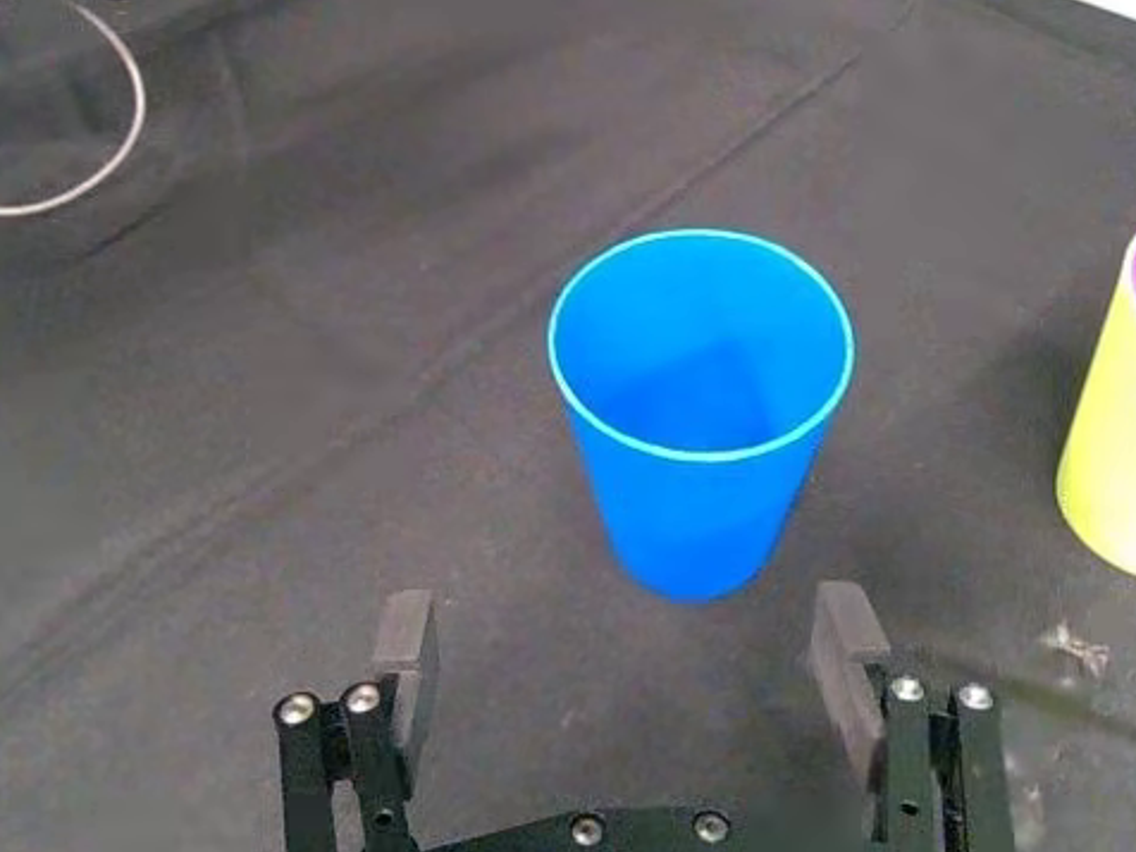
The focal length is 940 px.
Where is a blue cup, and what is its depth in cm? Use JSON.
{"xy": [700, 406], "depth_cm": 25.8}
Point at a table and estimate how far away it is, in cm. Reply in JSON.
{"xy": [270, 323], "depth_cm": 32.4}
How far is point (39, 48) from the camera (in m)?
0.452
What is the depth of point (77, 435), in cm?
29.7
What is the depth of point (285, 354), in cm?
31.4
